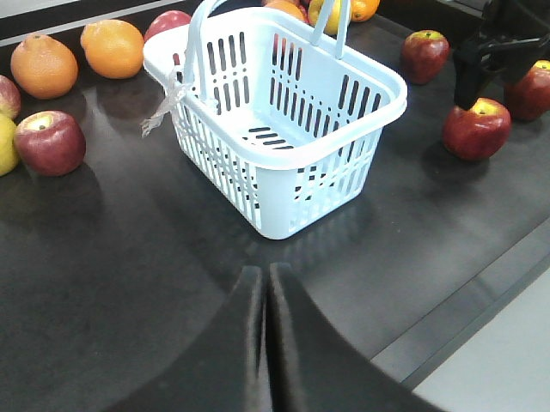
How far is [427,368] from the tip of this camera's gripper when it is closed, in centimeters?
29.9

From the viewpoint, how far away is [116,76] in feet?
2.275

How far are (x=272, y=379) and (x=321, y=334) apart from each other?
0.069 feet

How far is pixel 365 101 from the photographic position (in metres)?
0.539

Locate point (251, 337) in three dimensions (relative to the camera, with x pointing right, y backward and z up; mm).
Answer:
(-2, -79, -27)

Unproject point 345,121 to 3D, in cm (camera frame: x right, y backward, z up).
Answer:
(9.9, -51.0, 8.8)

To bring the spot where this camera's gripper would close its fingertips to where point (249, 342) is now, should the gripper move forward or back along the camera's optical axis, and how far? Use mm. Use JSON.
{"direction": "back", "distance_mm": 44}

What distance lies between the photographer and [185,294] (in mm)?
429

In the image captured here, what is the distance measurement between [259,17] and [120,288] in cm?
37.1

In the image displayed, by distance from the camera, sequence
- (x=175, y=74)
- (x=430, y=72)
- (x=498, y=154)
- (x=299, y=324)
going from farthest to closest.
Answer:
(x=430, y=72), (x=498, y=154), (x=175, y=74), (x=299, y=324)

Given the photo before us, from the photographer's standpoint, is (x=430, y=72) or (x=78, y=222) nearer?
(x=78, y=222)

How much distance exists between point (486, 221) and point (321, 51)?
27.7cm

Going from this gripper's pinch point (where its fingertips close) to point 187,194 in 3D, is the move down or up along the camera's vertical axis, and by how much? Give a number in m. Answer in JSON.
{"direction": "up", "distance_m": 0.029}

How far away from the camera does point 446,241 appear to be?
47.1 centimetres

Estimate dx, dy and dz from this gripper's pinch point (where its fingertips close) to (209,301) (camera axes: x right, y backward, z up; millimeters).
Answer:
(-54, -303, -78)

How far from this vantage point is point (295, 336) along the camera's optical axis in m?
0.079

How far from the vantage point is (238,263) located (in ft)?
1.491

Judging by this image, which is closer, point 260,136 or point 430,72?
point 260,136

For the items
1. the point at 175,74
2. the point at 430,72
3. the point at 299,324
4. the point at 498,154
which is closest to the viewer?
the point at 299,324

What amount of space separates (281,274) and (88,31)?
2.232ft

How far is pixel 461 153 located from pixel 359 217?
172 millimetres

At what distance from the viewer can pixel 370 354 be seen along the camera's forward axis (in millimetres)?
385

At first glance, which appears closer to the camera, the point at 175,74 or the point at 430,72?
the point at 175,74

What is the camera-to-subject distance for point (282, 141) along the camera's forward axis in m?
0.595

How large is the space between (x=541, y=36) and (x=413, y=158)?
0.198m

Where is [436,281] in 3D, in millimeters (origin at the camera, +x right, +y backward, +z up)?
(178, -435, -91)

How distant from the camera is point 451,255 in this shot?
0.458m
